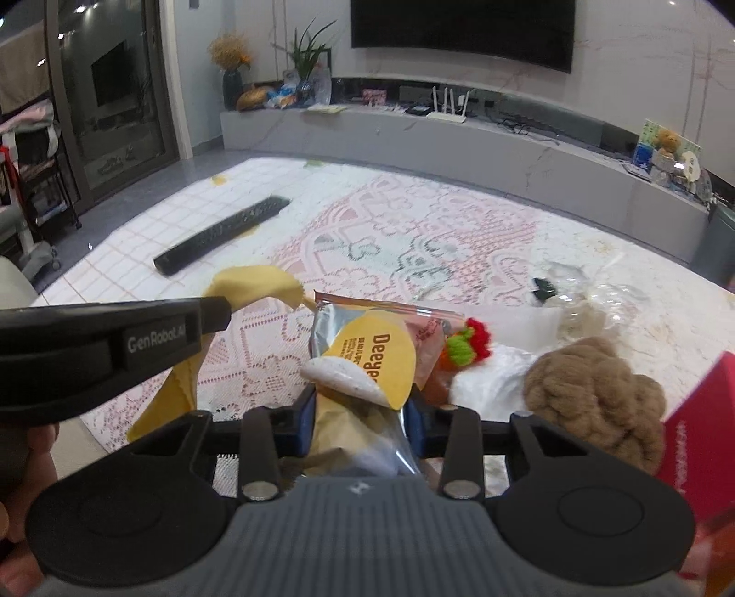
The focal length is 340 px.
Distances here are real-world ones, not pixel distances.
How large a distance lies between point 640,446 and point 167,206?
0.698m

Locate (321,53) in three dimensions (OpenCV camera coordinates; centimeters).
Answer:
(-24.4, -156.6, 166.3)

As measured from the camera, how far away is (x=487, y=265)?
1.225 ft

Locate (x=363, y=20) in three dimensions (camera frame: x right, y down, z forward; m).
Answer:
(0.006, -1.563, 1.366)

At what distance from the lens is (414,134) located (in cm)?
155.6

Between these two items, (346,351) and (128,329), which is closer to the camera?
(128,329)

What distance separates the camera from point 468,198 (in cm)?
51.4

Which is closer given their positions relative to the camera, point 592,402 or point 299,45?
point 592,402

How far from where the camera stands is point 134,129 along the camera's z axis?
1827 mm

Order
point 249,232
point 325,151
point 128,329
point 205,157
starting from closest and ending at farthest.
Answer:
point 128,329
point 249,232
point 325,151
point 205,157

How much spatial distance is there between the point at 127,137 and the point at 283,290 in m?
2.626

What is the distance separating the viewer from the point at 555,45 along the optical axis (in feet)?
3.376

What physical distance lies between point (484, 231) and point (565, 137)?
1.505 metres

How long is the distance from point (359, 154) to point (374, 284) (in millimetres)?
1648

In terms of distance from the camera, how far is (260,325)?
1.008 feet

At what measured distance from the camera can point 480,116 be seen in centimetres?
152.2

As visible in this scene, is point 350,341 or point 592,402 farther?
point 592,402

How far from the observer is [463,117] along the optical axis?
59.00 inches

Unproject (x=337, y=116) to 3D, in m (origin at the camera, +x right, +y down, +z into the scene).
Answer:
(-0.135, -1.068, 1.682)

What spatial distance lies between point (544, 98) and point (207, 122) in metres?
2.299

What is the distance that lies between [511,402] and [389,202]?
366 mm

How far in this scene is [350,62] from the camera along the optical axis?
1.655m

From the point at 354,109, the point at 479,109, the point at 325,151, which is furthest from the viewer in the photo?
the point at 325,151
